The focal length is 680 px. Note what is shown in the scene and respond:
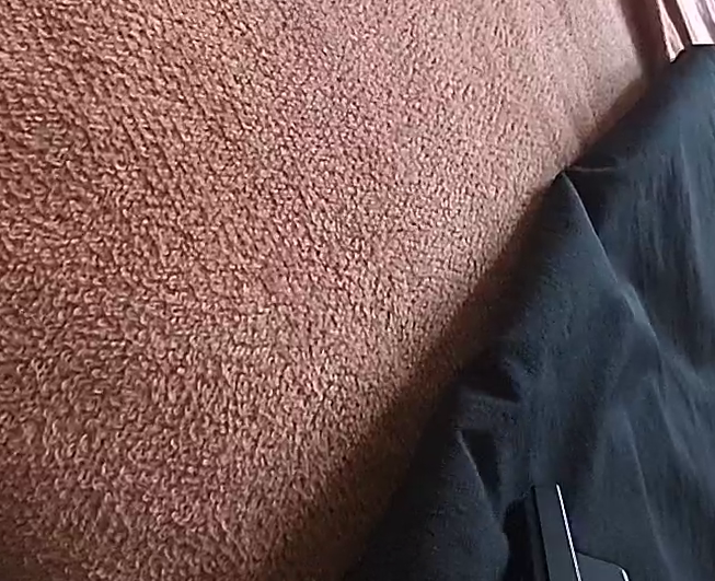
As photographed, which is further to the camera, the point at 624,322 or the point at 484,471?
the point at 624,322

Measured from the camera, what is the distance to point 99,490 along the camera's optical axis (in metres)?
0.08

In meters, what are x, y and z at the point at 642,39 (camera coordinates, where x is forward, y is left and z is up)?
(0.269, -0.124, 0.116)

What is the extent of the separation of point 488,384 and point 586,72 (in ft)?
0.46

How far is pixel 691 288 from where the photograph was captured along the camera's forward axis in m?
0.20

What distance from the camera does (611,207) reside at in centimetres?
17.7

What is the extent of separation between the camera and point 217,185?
0.09m

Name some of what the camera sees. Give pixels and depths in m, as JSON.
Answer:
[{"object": "pants", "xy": [653, 337], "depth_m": 0.178}]

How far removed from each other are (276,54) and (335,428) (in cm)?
6.1

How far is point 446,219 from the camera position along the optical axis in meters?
0.14

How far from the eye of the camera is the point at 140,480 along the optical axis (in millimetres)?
80

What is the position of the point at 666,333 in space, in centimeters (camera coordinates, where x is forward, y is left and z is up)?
(19.0, -9.4, -1.3)

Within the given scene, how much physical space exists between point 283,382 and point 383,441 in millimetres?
26

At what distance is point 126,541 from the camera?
0.254ft

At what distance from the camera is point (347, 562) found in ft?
0.34

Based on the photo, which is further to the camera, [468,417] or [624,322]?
[624,322]

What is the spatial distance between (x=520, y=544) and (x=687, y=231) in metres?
0.14

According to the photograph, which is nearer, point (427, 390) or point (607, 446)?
point (427, 390)
